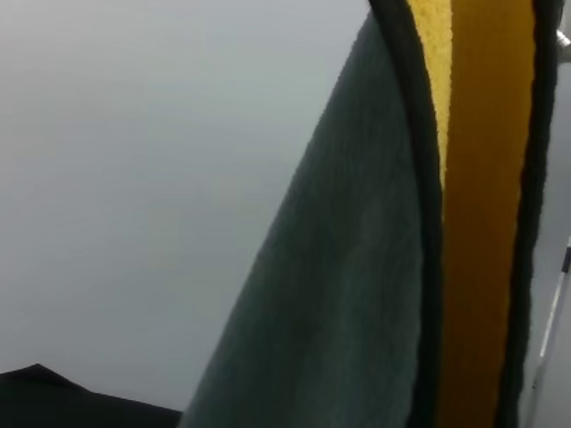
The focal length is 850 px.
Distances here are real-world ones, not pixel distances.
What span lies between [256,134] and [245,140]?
1.2 centimetres

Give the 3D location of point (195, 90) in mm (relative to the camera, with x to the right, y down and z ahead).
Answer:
(-87, -119, 820)

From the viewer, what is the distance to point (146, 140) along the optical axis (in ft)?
2.70

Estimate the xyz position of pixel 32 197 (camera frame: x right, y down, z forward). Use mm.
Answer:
(-248, -16, 826)

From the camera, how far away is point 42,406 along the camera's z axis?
79.3cm

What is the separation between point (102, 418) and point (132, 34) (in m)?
0.37

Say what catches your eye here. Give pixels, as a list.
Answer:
- hanging towel (335, 360)

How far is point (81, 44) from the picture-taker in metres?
0.82

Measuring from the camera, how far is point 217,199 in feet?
2.71

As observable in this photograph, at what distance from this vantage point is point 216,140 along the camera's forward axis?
82.2cm

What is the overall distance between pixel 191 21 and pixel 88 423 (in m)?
0.39

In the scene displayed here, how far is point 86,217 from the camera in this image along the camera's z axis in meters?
0.83

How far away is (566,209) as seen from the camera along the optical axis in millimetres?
1351

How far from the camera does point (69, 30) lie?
81.7cm

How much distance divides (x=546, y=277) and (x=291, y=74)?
72.2cm
